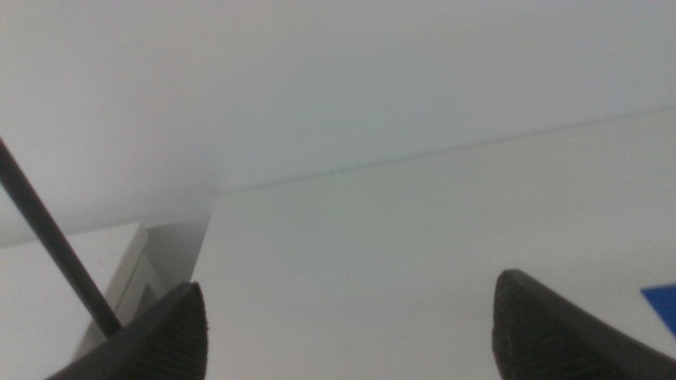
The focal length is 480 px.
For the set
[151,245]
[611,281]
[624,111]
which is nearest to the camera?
[611,281]

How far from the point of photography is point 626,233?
453 millimetres

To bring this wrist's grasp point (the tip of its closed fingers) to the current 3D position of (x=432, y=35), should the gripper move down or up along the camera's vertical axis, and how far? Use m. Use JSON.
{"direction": "up", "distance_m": 0.217}

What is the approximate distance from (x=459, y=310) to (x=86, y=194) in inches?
21.03

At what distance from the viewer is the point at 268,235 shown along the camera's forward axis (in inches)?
22.66

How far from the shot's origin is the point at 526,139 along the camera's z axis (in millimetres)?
635

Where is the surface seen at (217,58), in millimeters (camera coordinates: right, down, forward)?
(-146, -160, 581)

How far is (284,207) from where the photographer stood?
2.038 feet

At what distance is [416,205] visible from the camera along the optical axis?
1.846 ft

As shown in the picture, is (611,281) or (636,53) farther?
(636,53)

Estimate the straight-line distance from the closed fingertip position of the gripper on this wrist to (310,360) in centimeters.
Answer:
31.1

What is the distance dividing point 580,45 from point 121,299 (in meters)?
0.626

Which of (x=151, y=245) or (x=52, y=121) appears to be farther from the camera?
(x=151, y=245)

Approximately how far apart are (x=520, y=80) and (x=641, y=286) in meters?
0.302

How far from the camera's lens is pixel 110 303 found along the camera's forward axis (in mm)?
537

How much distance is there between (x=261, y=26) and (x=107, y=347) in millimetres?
528

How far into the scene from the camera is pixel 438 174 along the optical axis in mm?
608

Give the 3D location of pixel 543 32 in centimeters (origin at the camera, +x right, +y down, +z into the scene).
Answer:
(24.6, -19.0, 57.6)

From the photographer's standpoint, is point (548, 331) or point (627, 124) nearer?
point (548, 331)

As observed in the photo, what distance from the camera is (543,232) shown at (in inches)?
18.80

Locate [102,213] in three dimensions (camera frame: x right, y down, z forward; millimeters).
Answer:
(-337, 34, 690)

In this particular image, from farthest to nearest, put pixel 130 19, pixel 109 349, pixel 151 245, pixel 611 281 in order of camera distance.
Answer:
pixel 151 245 → pixel 130 19 → pixel 611 281 → pixel 109 349

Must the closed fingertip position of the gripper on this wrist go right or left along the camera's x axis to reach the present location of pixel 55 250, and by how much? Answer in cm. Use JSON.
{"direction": "left", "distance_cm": 24.8}

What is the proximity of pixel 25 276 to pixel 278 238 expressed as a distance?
319 millimetres

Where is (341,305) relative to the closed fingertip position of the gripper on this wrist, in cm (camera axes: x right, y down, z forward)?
(0.0, 7.8, 33.4)

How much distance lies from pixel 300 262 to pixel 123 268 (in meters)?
0.227

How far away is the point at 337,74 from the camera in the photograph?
1.951 feet
